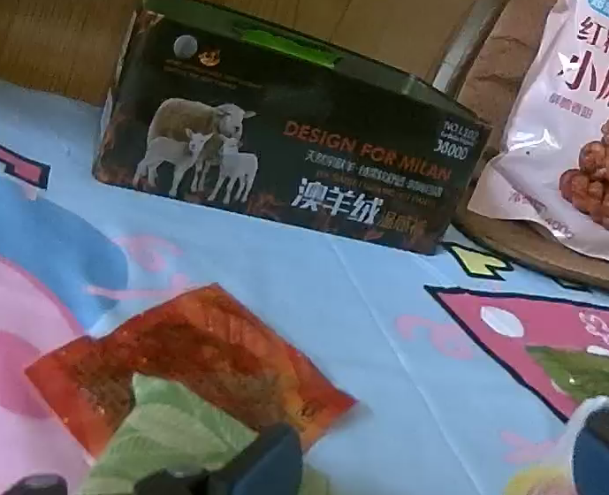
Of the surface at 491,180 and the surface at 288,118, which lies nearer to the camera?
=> The surface at 288,118
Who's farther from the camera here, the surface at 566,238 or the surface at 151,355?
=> The surface at 566,238
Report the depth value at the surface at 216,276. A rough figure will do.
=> 11in
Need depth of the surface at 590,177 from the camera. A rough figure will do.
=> 18in
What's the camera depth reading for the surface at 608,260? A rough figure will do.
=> 19in
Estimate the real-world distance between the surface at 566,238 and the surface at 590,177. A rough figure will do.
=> 2in
